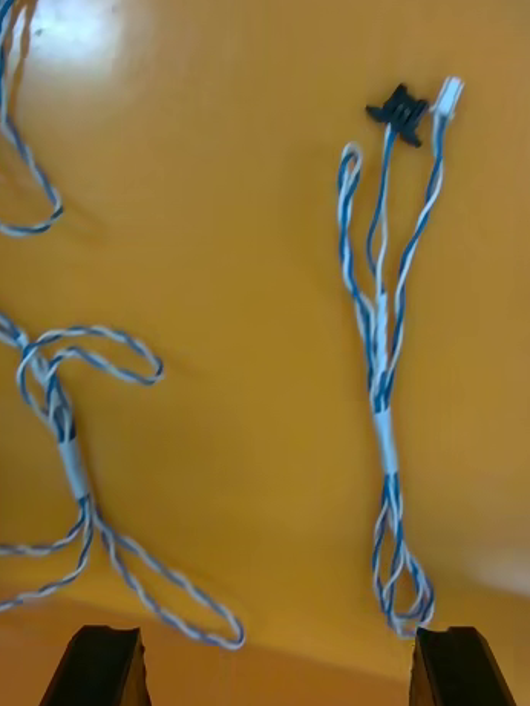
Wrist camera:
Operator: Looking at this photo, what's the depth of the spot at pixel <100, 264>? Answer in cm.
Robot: 16.4 cm.
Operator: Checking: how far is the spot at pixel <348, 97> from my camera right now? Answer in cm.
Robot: 14.4 cm.
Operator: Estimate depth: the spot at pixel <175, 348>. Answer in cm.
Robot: 16.9 cm.
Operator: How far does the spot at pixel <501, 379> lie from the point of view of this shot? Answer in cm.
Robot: 16.1 cm.
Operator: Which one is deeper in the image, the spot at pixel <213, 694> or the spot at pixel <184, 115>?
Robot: The spot at pixel <213, 694>.
